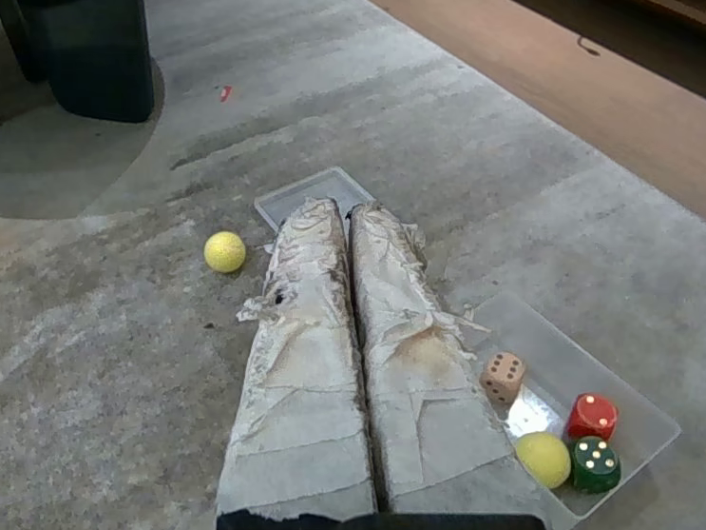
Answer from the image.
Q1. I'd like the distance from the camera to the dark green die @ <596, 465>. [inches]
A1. About 26.6 in from the camera.

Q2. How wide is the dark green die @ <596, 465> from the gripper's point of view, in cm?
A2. Just about 5.1 cm.

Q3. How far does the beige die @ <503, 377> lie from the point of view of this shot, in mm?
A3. I'd estimate 768 mm.

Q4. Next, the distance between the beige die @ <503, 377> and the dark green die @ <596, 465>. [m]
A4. I get 0.143 m.

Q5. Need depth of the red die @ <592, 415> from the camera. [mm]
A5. About 719 mm.

